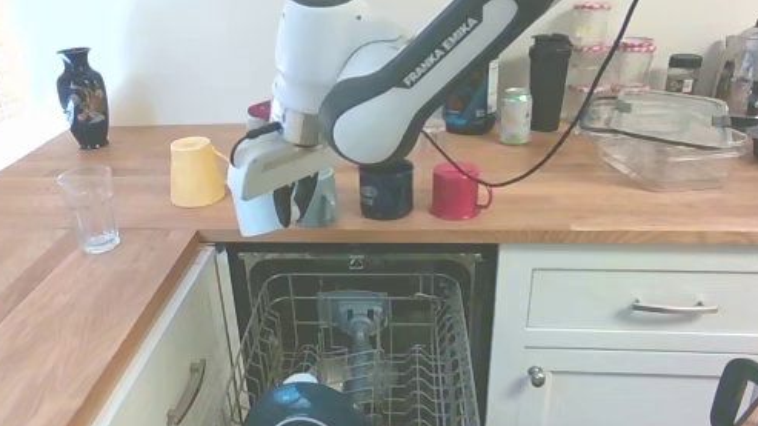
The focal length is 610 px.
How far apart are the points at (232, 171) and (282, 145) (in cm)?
7.0
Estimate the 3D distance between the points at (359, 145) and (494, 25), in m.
0.164
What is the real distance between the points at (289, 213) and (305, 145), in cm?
13.7
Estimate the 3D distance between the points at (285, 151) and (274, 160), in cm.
1.8
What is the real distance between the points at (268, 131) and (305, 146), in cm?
5.4
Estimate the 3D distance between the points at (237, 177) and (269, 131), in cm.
7.1
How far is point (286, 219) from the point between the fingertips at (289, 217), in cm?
2.5
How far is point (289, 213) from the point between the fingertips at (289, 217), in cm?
3.1
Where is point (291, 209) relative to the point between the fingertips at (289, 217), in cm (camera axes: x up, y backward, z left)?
1.2, 3.3, -0.3
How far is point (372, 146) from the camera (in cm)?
59.5
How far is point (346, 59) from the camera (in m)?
0.667
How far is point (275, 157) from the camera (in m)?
0.750
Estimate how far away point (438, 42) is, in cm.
53.2
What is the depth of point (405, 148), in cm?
60.1
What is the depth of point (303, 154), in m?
0.780
